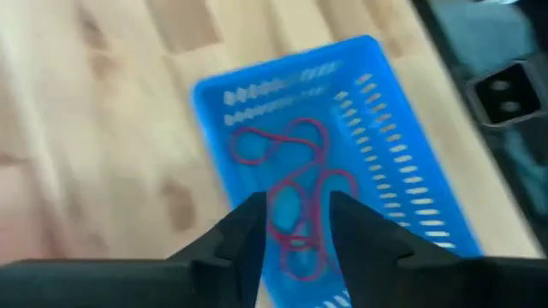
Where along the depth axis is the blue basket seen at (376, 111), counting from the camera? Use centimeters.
17.7 cm
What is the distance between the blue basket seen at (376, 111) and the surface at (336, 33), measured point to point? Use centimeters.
9.0 cm
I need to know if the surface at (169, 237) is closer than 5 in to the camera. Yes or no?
no
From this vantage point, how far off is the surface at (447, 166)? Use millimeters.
227 mm
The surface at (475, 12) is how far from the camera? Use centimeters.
27.2 cm
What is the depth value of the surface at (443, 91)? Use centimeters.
24.2 cm
